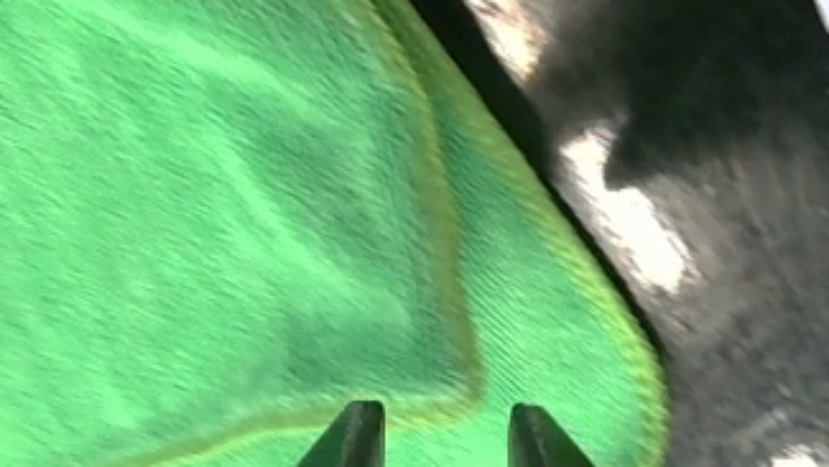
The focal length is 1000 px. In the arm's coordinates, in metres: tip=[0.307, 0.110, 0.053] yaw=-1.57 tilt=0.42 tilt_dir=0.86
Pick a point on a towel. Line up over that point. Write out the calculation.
Towel: pixel (14, 111)
Where the gripper would land: (521, 278)
Gap right in the picture ≈ -0.101 m
Gap up in the picture ≈ 0.022 m
Picture right, in the arm's axes = (cos(yaw), sin(yaw)) = (cos(-1.57), sin(-1.57)) = (0.001, -1.000)
Picture up, in the arm's axes = (-sin(yaw), cos(yaw)) = (1.000, 0.001)
Move = gap right * picture right + gap up * picture up = -0.101 * (0.001, -1.000) + 0.022 * (1.000, 0.001) = (0.022, 0.101) m
Target = tip + move = (0.307, 0.110) + (0.022, 0.101) = (0.329, 0.211) m
Distance to move = sqrt(0.022^2 + 0.101^2) = 0.103 m
Lined up before the move (within 0.02 m)? 0.103 >= 0.02, so no
